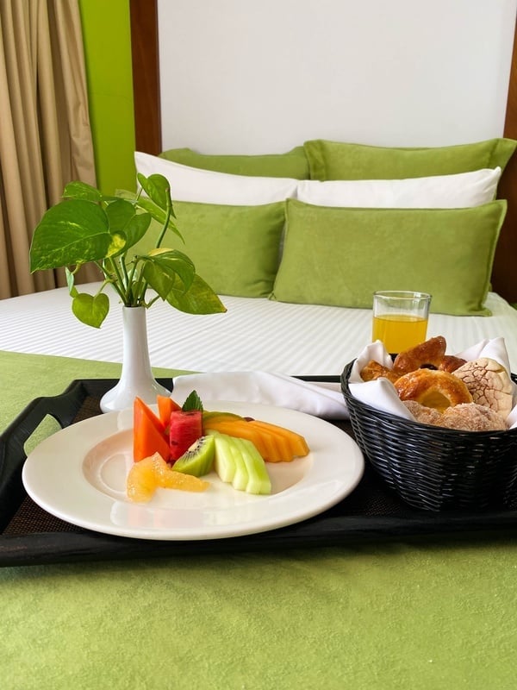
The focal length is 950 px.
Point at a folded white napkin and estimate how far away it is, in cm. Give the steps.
Location: (265, 392)
Endpoints: (174, 381), (345, 402)
Apparent span = √((345 - 174)² + (402 - 381)²) = 172 px
Actual span ≈ 17.8 cm
Distance from the camera = focal length · actual span / apparent span = 950 · 17.8 / 172 = 98.3 cm
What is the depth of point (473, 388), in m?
0.82
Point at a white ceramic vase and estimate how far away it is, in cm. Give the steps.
Location: (133, 366)
Endpoints: (129, 406), (139, 307)
Apparent span = √((139 - 129)² + (406 - 307)²) = 100 px
Actual span ≈ 10.1 cm
Distance from the camera = focal length · actual span / apparent span = 950 · 10.1 / 100 = 96.0 cm
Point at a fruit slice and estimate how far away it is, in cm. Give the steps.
Location: (263, 437)
Endpoints: (207, 419), (308, 452)
Apparent span = √((308 - 207)² + (452 - 419)²) = 106 px
Actual span ≈ 9.2 cm
Distance from the camera = focal length · actual span / apparent span = 950 · 9.2 / 106 = 82.5 cm
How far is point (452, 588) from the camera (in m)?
0.70
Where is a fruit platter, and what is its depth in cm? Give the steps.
Location: (193, 470)
Endpoints: (22, 478), (364, 465)
Apparent span = √((364 - 22)² + (478 - 465)²) = 342 px
Actual span ≈ 28.3 cm
Distance from the camera = focal length · actual span / apparent span = 950 · 28.3 / 342 = 78.6 cm
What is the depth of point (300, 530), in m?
0.73
